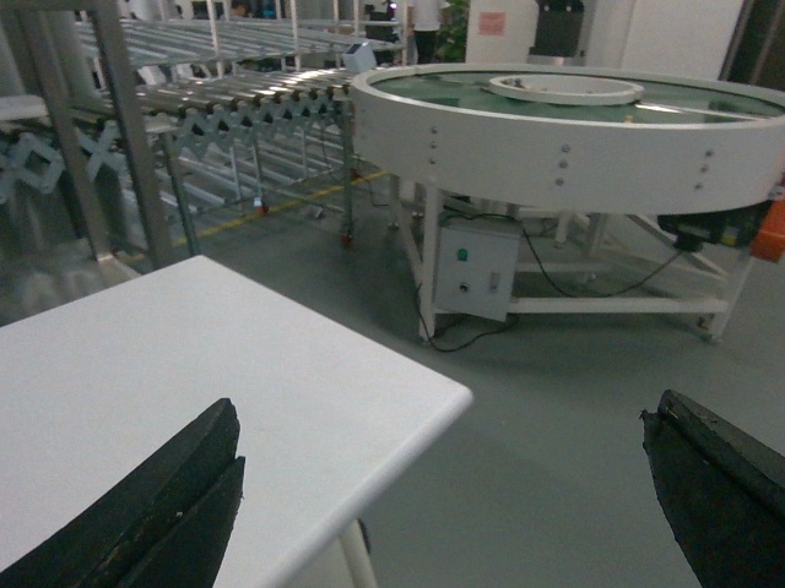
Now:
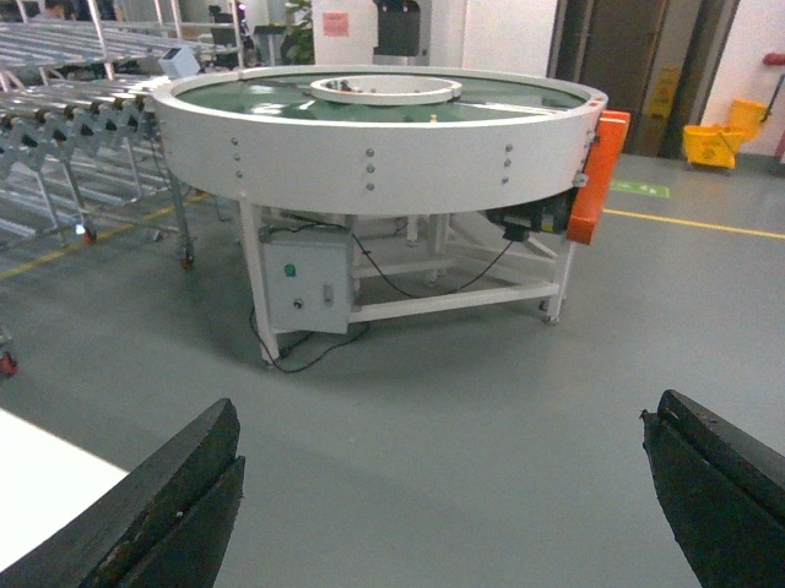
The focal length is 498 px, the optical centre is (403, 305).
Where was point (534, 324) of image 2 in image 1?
[691, 340]
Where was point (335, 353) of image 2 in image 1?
[485, 340]
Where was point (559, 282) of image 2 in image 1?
[729, 300]
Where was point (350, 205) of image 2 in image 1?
[537, 197]
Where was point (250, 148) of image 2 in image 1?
[449, 137]
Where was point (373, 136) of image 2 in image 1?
[571, 133]
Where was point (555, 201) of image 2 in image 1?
[742, 213]
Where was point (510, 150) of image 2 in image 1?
[710, 155]
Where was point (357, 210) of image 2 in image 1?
[543, 203]
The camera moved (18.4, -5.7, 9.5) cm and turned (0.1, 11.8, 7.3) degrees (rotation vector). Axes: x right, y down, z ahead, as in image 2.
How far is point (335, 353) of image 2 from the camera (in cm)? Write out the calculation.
Match in image 1: (485, 340)
Lens distortion: small
With the camera's turn undone = (485, 340) rotated by (-0.1, -11.8, -7.3) degrees = (386, 336)
Parallax in x = 386 - 335 = 51 px
Pixels from centre = 386 - 403 = -17 px
Depth = (focal length * move right - pixels from centre * move ahead) / parallax = (498 * 18.4 - (-17) * 9.5) / 51 = (9163.2 - (-161.5)) / 51 = 9324.7 / 51 = 182.8 cm
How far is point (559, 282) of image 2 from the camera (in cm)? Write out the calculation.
Match in image 1: (729, 300)
Lens distortion: small
With the camera's turn undone = (729, 300) rotated by (-0.1, -11.8, -7.3) degrees = (596, 270)
Parallax in x = 596 - 559 = 37 px
Pixels from centre = 596 - 403 = 193 px
Depth = (focal length * move right - pixels from centre * move ahead) / parallax = (498 * 18.4 - 193 * 9.5) / 37 = (9163.2 - 1833.5) / 37 = 7329.7 / 37 = 198.1 cm
